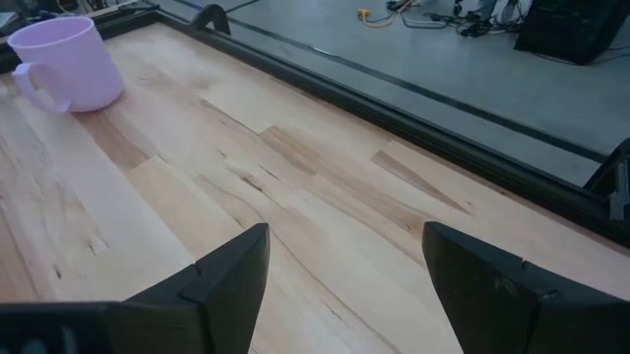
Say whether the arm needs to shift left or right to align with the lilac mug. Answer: Left
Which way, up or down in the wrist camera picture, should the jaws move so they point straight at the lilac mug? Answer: Up
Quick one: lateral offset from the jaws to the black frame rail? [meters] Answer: Right 0.200 m
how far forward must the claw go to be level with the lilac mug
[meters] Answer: 0.270 m
